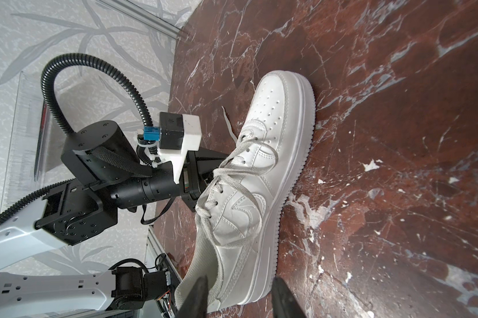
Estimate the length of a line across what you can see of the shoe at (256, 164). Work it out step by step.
Actual size ≈ 25.7 cm
Edges: (216, 310), (282, 70)
Size in pixels = sqrt((282 - 216)^2 + (310 - 70)^2) = 249 px
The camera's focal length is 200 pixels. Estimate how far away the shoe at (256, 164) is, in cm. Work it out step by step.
Distance = focal length * actual size / size in pixels = 200 * 25.7 / 249 = 20.6 cm
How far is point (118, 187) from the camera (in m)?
0.281
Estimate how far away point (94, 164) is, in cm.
23.5
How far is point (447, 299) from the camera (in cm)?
13.4
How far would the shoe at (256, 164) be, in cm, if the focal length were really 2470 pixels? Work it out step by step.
Distance = focal length * actual size / size in pixels = 2470 * 25.7 / 249 = 254.9 cm
